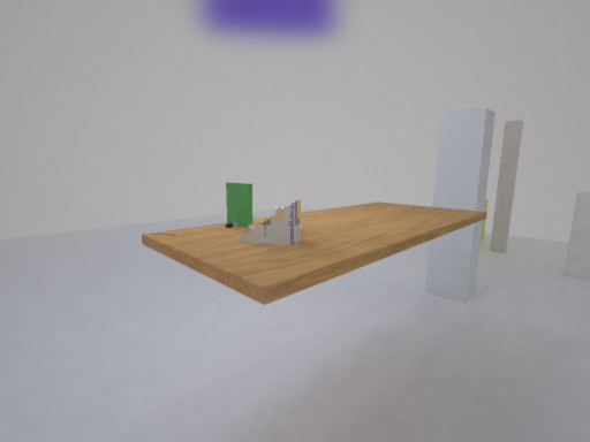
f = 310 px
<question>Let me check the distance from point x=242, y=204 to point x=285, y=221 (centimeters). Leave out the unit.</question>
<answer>25</answer>
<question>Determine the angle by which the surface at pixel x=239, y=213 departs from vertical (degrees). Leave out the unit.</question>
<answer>0</answer>
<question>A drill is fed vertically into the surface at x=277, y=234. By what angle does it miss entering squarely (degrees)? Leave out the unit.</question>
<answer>90</answer>
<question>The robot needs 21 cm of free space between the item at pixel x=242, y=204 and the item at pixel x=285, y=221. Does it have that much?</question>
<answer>no</answer>
